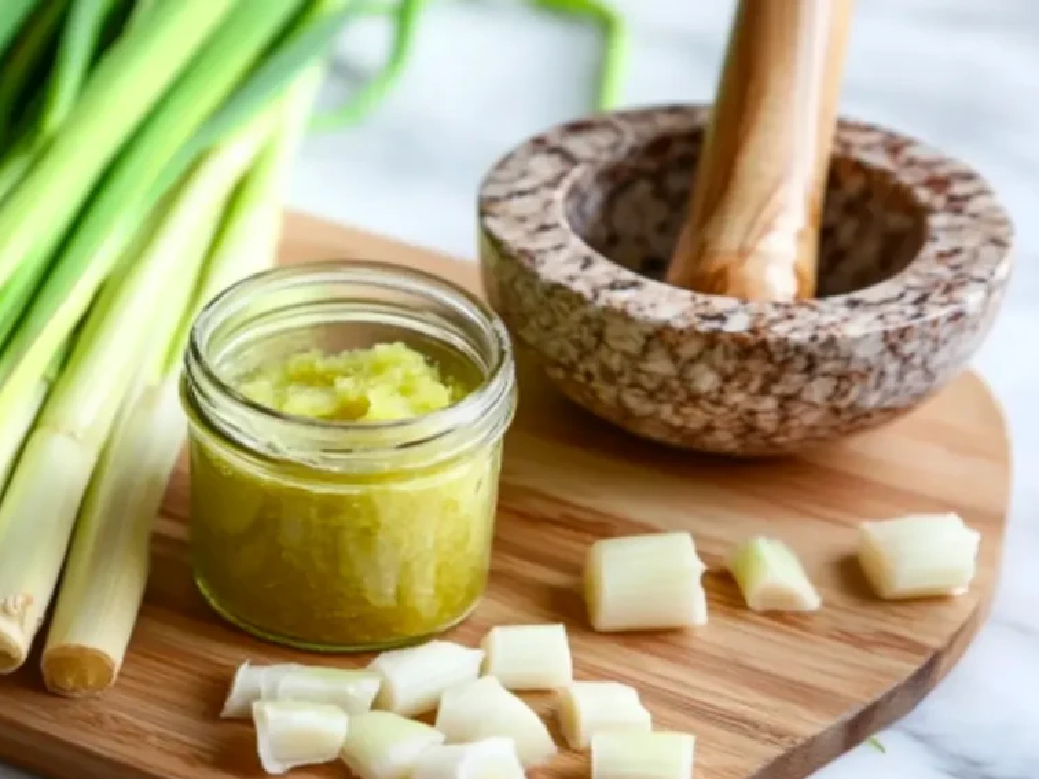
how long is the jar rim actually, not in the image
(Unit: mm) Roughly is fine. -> 70 mm end to end.
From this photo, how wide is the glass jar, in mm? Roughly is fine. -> 66 mm or so.
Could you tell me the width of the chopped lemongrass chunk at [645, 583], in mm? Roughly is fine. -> That'd be about 25 mm.
